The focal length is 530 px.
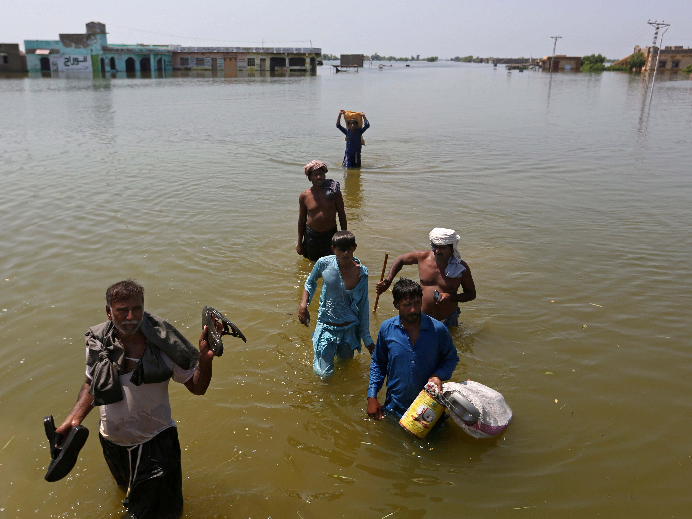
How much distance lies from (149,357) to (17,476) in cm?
198

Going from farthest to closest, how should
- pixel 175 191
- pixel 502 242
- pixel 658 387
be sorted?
pixel 175 191
pixel 502 242
pixel 658 387

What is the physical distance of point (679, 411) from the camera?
193 inches

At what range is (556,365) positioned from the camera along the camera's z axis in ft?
18.3

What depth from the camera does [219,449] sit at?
4.24 m

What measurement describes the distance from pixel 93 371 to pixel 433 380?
2.32 metres

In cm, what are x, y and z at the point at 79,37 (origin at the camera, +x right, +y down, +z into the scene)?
(-3536, -2948, 6713)

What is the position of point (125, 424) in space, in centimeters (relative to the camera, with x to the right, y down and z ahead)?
(-128, 96, 298)

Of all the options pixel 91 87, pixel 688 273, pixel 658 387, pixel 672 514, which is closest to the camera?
pixel 672 514

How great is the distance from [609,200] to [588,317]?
6511mm

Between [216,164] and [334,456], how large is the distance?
12.9 meters

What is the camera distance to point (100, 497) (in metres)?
3.67

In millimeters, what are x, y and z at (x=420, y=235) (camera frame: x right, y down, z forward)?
(1315, -426, 9602)

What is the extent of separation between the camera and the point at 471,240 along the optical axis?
31.3 ft

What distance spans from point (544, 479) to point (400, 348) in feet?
4.71

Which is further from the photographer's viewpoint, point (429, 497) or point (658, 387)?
point (658, 387)

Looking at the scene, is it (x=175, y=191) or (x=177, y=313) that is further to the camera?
(x=175, y=191)

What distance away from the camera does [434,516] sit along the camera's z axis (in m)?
3.69

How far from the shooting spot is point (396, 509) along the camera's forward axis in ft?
12.3

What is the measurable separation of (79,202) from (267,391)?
25.5 feet

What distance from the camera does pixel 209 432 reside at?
14.6 feet

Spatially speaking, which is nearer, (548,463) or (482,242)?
(548,463)

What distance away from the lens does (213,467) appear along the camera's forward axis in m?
4.05
